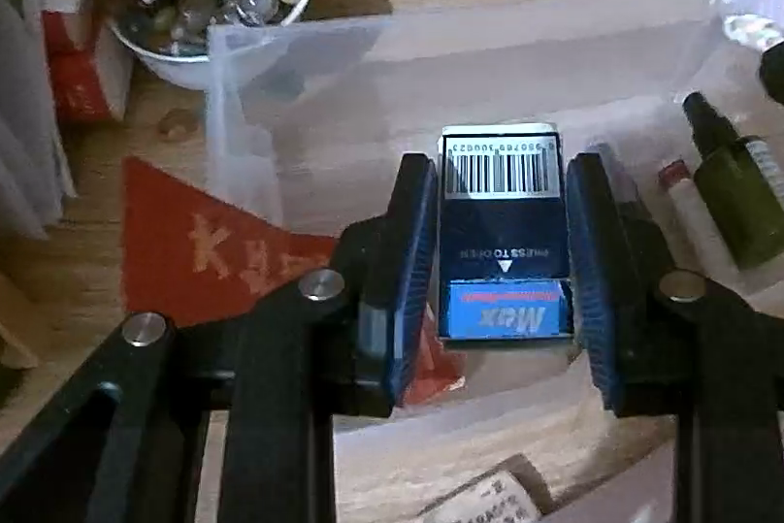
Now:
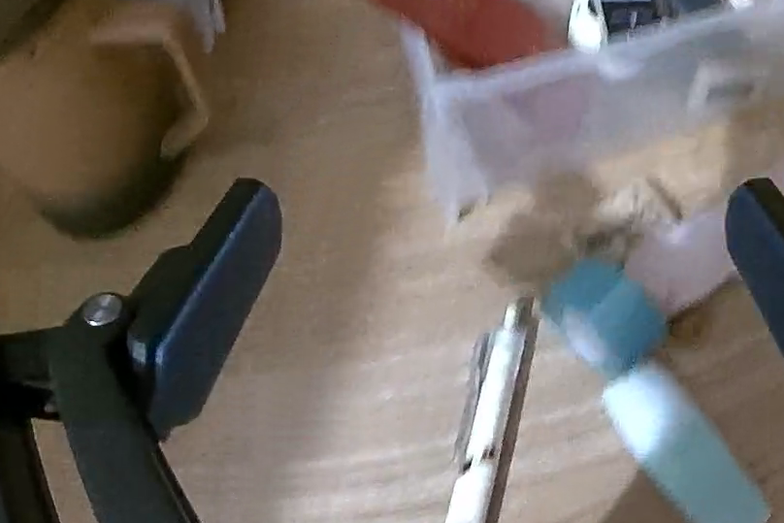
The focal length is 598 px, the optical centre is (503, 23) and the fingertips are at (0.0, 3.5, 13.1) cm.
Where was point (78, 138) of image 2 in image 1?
out of view
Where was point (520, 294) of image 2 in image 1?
out of view
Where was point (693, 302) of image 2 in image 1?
out of view
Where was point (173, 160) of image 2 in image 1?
[14, 370]
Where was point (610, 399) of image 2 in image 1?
out of view
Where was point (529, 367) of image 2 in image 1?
out of view
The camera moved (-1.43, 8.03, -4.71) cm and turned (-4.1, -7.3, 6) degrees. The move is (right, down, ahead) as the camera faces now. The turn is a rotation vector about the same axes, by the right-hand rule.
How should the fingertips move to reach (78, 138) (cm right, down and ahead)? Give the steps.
Match in image 1: out of view, so can't triangulate
Estimated depth ≈ 17.1 cm
Right of the camera ≈ -15.2 cm
Down from the camera ≈ 4.1 cm
Offset = (right, down, depth) − fingertips = (-15.2, 4.1, 17.1) − (0.0, 3.5, 13.1) = (-15.2, 0.6, 4.0) cm
Would the fingertips close on that exact spot? no
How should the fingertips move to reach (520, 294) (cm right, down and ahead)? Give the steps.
Match in image 1: out of view, so can't triangulate
Estimated depth ≈ 19.8 cm
Right of the camera ≈ 0.6 cm
Down from the camera ≈ 9.7 cm
Offset = (right, down, depth) − fingertips = (0.6, 9.7, 19.8) − (0.0, 3.5, 13.1) = (0.6, 6.2, 6.7) cm
Would the fingertips close on that exact spot? no
